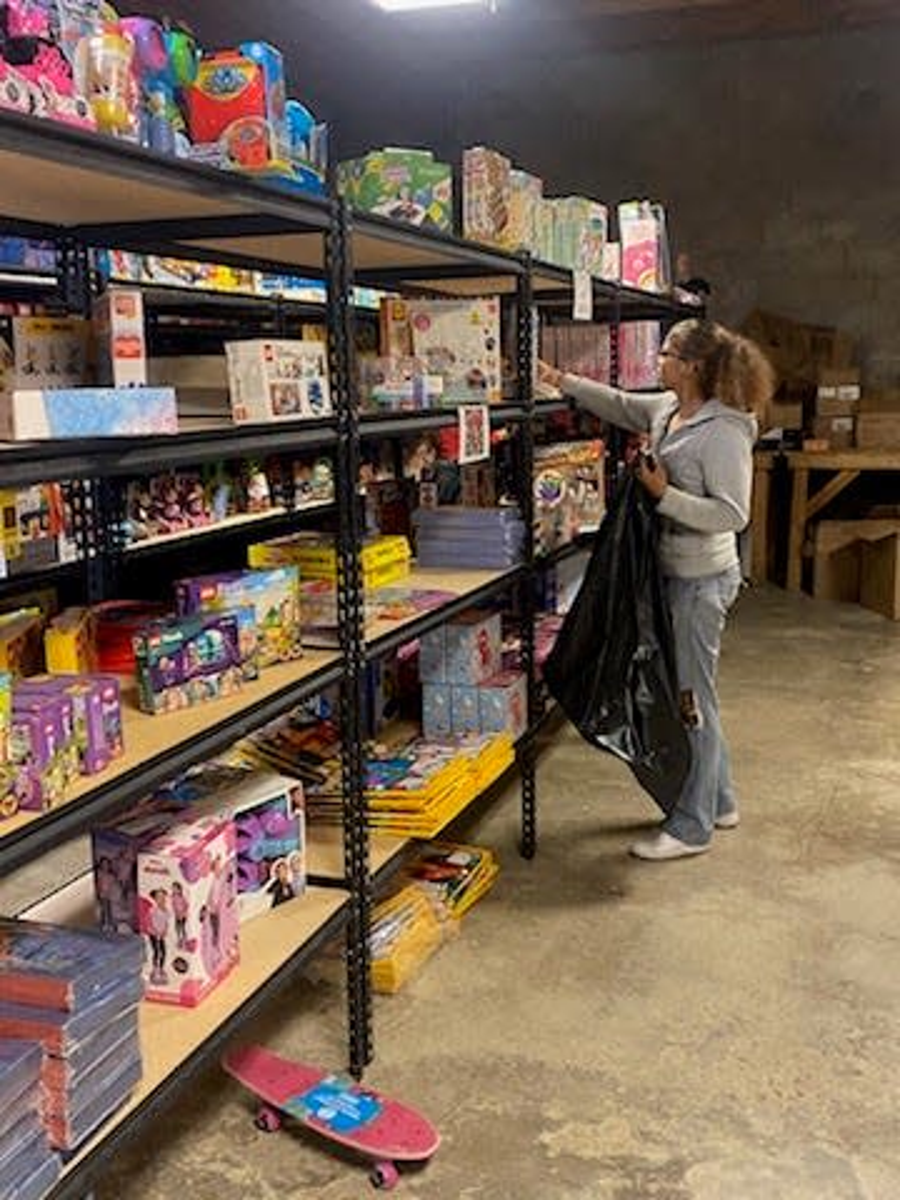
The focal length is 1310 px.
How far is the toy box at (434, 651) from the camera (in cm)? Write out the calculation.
Edges: (432, 630), (433, 683)
Actual span ≈ 14.9 cm
Span in the image = √((433 - 432)² + (683 - 630)²) = 53 px
Depth = focal length · actual span / span in the image = 1310 · 14.9 / 53 = 368.3 cm
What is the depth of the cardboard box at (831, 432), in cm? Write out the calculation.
Edges: (812, 433), (854, 433)
Actual span ≈ 27.3 cm
Span in the image = 854 - 812 = 42 px
Depth = focal length · actual span / span in the image = 1310 · 27.3 / 42 = 851.5 cm
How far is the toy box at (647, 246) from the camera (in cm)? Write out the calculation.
Edges: (644, 200), (649, 292)
Actual span ≈ 36.6 cm
Span in the image = √((649 - 644)² + (292 - 200)²) = 92 px
Depth = focal length · actual span / span in the image = 1310 · 36.6 / 92 = 521.2 cm
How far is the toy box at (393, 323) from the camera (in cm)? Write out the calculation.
Edges: (394, 296), (396, 358)
Actual span ≈ 16.3 cm
Span in the image = √((396 - 394)² + (358 - 296)²) = 62 px
Depth = focal length · actual span / span in the image = 1310 · 16.3 / 62 = 344.4 cm
